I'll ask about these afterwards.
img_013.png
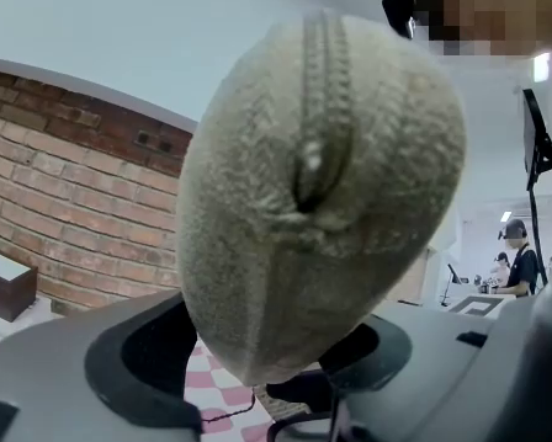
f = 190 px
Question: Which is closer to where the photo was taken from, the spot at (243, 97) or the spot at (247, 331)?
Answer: That would be the spot at (243, 97).

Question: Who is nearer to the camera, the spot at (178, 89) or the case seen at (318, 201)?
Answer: It looks like the case seen at (318, 201) is nearer.

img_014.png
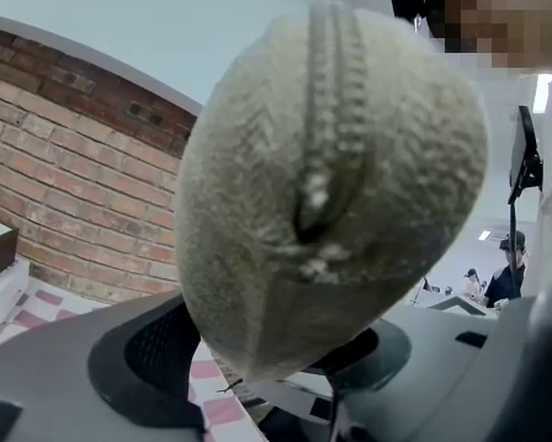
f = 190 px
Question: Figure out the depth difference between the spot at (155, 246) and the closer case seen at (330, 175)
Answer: 47.7 cm farther.

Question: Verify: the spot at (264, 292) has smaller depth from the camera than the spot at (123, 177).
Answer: yes

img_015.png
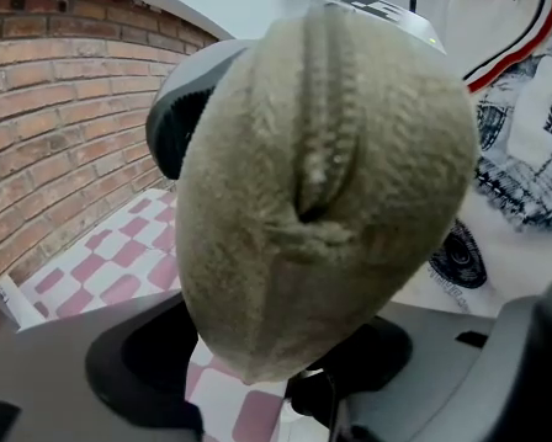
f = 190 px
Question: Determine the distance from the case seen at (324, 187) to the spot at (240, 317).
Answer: It comes to 5.9 cm.

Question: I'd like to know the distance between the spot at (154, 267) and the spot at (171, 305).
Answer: My estimate is 36.9 cm.

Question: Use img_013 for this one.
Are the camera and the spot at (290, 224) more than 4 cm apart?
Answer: yes

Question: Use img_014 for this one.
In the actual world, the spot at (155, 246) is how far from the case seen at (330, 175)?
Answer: It's about 62.9 cm.

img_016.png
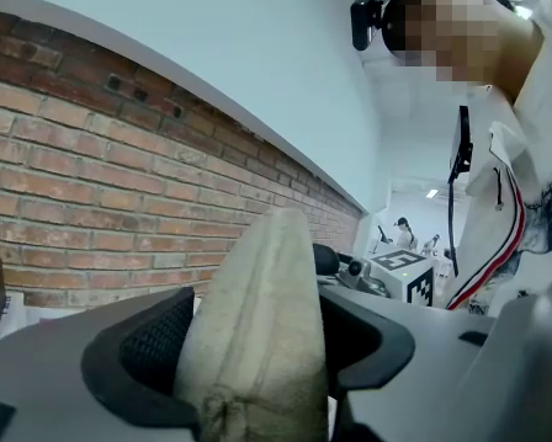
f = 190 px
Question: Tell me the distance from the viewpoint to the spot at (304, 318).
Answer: It's 8.2 cm away.

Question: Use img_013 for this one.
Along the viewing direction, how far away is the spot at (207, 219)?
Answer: Around 5.8 cm.

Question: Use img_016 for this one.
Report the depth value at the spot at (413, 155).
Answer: The spot at (413, 155) sits about 224.4 cm away.

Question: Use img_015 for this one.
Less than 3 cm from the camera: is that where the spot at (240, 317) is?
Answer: no

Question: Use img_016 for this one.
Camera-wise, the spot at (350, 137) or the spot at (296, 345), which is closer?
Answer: The spot at (296, 345) is nearer the lens.

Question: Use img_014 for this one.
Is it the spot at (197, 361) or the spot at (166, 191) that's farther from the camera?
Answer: I think the spot at (166, 191).

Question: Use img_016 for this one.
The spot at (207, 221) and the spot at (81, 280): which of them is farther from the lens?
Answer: Probably the spot at (207, 221).

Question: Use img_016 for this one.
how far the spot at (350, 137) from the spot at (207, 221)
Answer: My estimate is 118.0 cm.

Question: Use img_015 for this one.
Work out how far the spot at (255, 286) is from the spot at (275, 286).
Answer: I get 0.7 cm.

